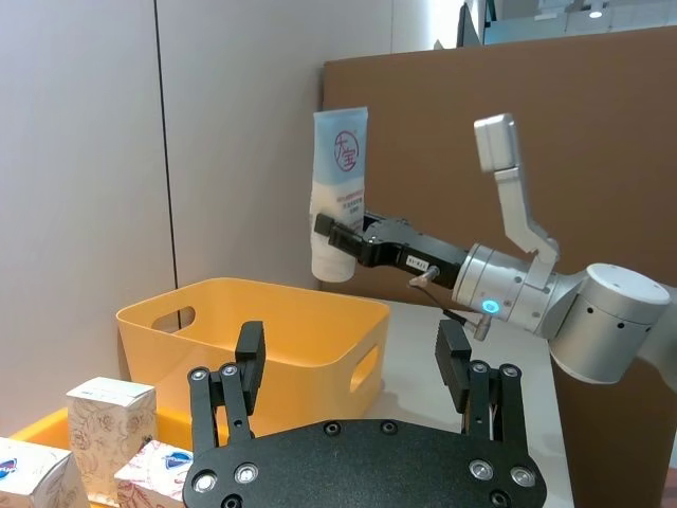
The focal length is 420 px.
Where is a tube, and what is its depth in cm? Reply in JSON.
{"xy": [336, 196], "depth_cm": 39.9}
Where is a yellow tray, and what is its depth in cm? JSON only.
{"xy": [50, 431], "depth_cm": 36.0}
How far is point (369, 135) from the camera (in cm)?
87.3
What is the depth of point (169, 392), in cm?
46.8
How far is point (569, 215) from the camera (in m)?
0.745
